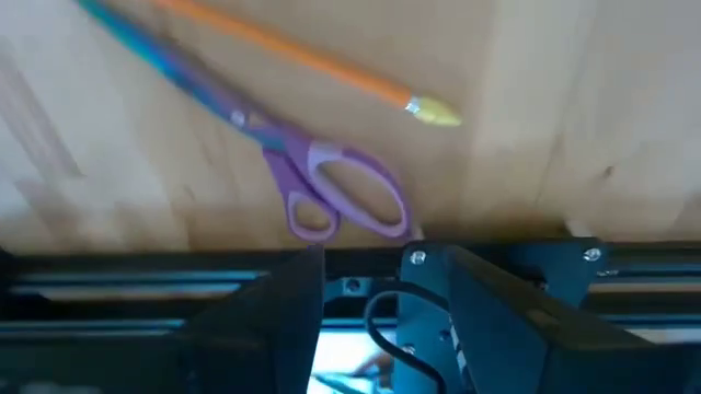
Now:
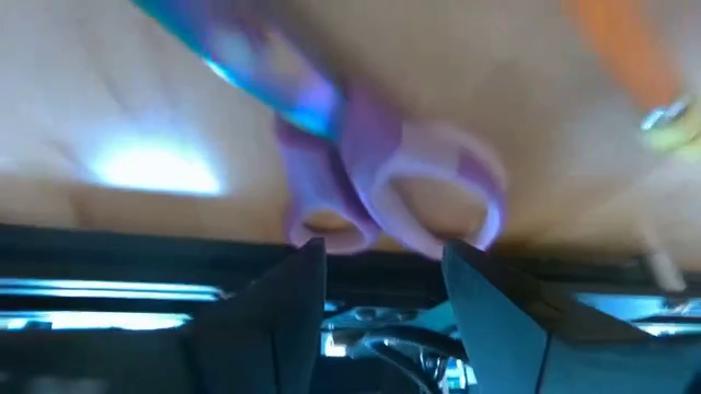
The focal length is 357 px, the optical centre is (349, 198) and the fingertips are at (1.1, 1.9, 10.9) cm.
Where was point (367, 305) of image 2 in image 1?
[351, 276]
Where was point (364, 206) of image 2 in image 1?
[318, 193]
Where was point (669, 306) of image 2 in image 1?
[586, 251]
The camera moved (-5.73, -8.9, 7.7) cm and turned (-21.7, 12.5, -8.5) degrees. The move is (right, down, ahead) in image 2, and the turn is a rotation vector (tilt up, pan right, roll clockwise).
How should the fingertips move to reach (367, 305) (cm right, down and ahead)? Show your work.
Match in image 1: (351, 276)
Lens distortion: small
With the camera's turn undone = (351, 276) rotated by (21.7, -12.5, 8.5) degrees = (270, 133)
Parallax in y = 133 - 305 = -172 px
Pixels from centre = 133 - 198 = -65 px
Depth = (focal length * move down - pixels from centre * move ahead) / parallax = (357 * (-8.9) - (-65) * 7.7) / (-172) = (-3177.3 - (-500.5)) / (-172) = -2676.8 / (-172) = 15.6 cm
Right of the camera = (x - centre x) * depth / focal length = (367 - 349) * 15.6 / 357 = 0.8 cm
Down from the camera = (y - centre y) * depth / focal length = (305 - 198) * 15.6 / 357 = 4.7 cm
Offset = (right, down, depth) - fingertips = (0.8, 4.7, 15.6) - (1.1, 1.9, 10.9) = (-0.3, 2.8, 4.7) cm
Between the fingers? no
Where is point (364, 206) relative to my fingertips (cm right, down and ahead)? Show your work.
Match in image 1: (318, 193)
Lens distortion: small
With the camera's turn undone = (318, 193) rotated by (21.7, -12.5, 8.5) degrees = (242, 35)
Parallax in y = 35 - 206 = -171 px
Pixels from centre = 35 - 198 = -163 px
Depth = (focal length * move down - pixels from centre * move ahead) / parallax = (357 * (-8.9) - (-163) * 7.7) / (-171) = (-3177.3 - (-1255.1)) / (-171) = -1922.2 / (-171) = 11.2 cm
Right of the camera = (x - centre x) * depth / focal length = (364 - 349) * 11.2 / 357 = 0.5 cm
Down from the camera = (y - centre y) * depth / focal length = (206 - 198) * 11.2 / 357 = 0.3 cm
Offset = (right, down, depth) - fingertips = (0.5, 0.3, 11.2) - (1.1, 1.9, 10.9) = (-0.6, -1.6, 0.3) cm
Between the fingers? maybe
